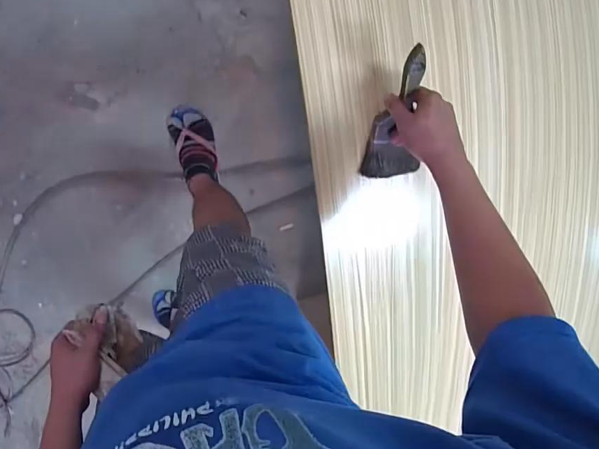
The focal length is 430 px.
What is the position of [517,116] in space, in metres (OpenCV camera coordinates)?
(0.387, -0.202, 0.676)

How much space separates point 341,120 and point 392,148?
3.31 inches

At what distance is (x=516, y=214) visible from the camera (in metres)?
0.73

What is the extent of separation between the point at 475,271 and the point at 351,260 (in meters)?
0.28

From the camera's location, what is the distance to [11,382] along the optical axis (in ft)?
4.10

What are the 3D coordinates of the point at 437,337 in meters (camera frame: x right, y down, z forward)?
(0.261, 0.206, 0.753)

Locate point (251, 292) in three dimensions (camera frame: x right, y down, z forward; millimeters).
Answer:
(-61, 87, 542)

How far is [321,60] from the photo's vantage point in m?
0.57

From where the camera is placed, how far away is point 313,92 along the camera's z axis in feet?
1.90

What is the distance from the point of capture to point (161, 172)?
46.07 inches

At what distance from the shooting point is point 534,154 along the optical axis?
0.71 meters

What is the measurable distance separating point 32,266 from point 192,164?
625 millimetres

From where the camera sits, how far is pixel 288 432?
0.27 metres

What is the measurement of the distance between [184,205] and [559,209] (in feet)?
3.20

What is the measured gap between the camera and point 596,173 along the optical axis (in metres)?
0.78

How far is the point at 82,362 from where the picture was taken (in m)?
0.45
